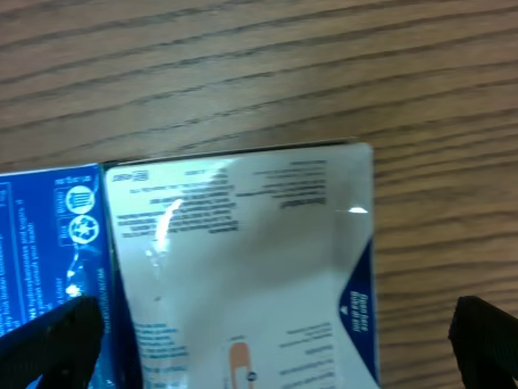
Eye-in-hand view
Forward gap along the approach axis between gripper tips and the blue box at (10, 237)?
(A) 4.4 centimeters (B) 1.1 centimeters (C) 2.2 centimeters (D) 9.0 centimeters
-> C
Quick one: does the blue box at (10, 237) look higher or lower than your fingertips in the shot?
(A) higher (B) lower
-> A
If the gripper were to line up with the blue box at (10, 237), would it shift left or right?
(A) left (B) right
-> A
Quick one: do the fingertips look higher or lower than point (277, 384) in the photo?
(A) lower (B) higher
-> B
